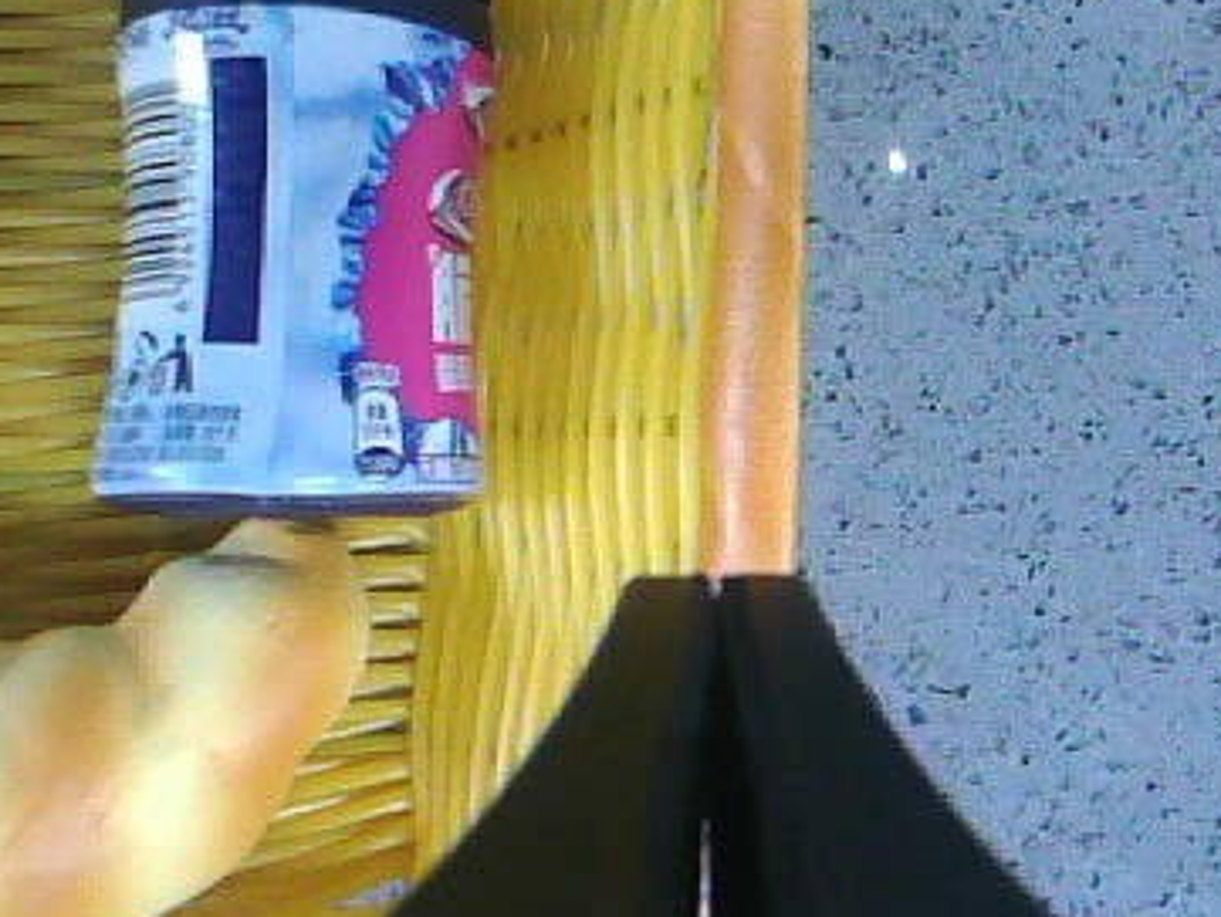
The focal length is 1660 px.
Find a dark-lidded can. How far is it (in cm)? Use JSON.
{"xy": [302, 11], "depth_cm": 20.6}
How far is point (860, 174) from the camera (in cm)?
27.7
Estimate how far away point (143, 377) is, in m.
0.20
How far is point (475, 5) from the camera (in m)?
0.22
